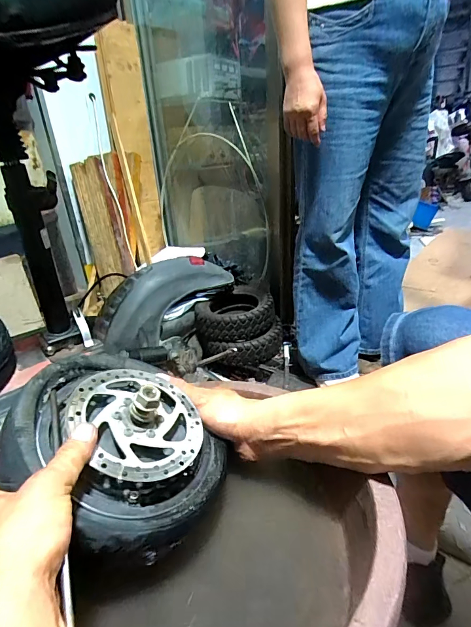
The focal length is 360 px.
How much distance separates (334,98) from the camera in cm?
72.8

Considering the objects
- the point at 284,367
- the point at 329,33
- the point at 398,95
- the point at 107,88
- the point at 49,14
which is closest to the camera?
the point at 49,14

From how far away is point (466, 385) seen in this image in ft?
0.94

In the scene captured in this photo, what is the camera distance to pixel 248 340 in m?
1.11

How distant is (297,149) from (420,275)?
1.16 m

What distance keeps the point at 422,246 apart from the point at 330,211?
1.65 meters

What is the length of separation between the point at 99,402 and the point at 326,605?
0.29 metres

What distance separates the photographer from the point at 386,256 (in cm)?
100.6

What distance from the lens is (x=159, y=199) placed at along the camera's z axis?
59.40 inches

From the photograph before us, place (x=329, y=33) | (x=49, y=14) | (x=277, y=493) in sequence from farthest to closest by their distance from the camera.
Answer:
1. (x=329, y=33)
2. (x=277, y=493)
3. (x=49, y=14)

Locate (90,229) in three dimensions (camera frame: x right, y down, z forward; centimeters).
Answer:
(-50.3, -29.2, 126.4)

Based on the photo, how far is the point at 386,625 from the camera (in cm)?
23.1

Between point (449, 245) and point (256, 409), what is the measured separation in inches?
84.07

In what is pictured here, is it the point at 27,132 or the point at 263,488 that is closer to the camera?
the point at 263,488

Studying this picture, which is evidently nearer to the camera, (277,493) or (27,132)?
(277,493)

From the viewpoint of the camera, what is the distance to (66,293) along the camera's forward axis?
1.25 metres

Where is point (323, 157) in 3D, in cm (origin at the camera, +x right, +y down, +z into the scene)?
(18.6, -33.0, 76.7)

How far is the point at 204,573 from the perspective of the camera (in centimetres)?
35.5

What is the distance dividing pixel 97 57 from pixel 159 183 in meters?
0.45

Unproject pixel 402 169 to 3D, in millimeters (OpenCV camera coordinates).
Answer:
(411, -355, 895)

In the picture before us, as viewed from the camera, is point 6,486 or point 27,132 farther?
point 27,132

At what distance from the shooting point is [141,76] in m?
1.28

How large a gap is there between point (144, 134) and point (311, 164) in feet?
3.12
